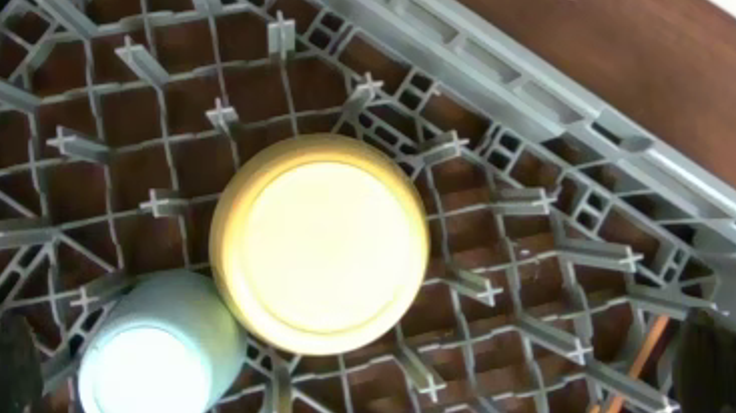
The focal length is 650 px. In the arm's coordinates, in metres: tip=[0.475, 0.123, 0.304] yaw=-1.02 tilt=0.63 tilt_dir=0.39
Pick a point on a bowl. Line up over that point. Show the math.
Bowl: pixel (317, 243)
Going straight down, the gripper lands at: (302, 264)
Offset right in the picture ≈ 0.007 m
Offset up in the picture ≈ 0.010 m
Picture right, in the arm's axes = (cos(yaw), sin(yaw)) = (cos(-1.02), sin(-1.02)) = (0.523, -0.852)
Picture up, in the arm's axes = (-sin(yaw), cos(yaw)) = (0.852, 0.523)
Move = offset right × picture right + offset up × picture up = 0.007 × (0.523, -0.852) + 0.010 × (0.852, 0.523) = (0.012, -0.001) m
Target = tip + move = (0.475, 0.123) + (0.012, -0.001) = (0.487, 0.122) m
Distance to move = √(0.012² + (-0.001)²) = 0.012 m
Lined up before moving (within 0.02 m)? 0.012 < 0.02, so yes
